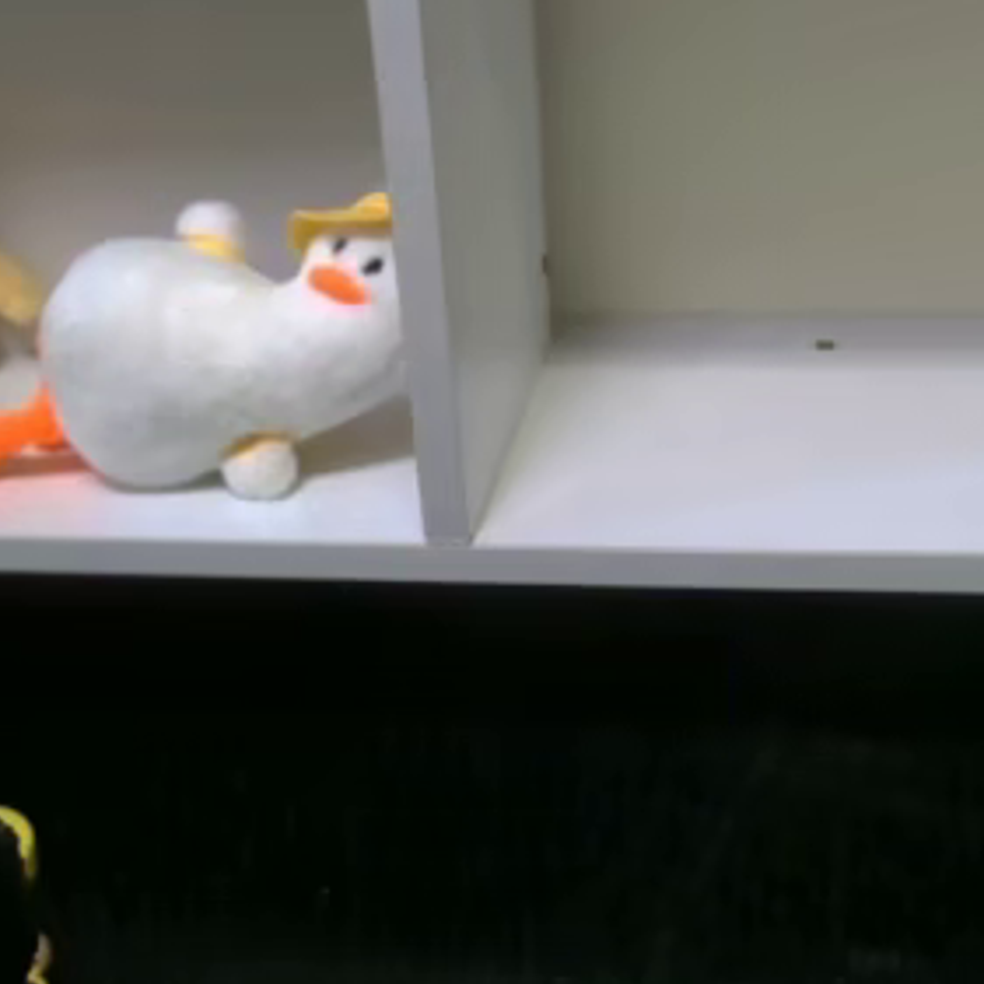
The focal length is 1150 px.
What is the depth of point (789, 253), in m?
0.477
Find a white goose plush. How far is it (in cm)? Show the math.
Pixel: (211, 362)
Edge pixels: (137, 240), (152, 488)
Span in pixels = sqrt((152 - 137)^2 + (488 - 240)^2) = 248 px
True span: about 7.5 cm
Distance from the camera = focal length * true span / span in pixels = 1150 * 7.5 / 248 = 34.8 cm
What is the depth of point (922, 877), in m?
0.323
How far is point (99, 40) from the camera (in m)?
0.437
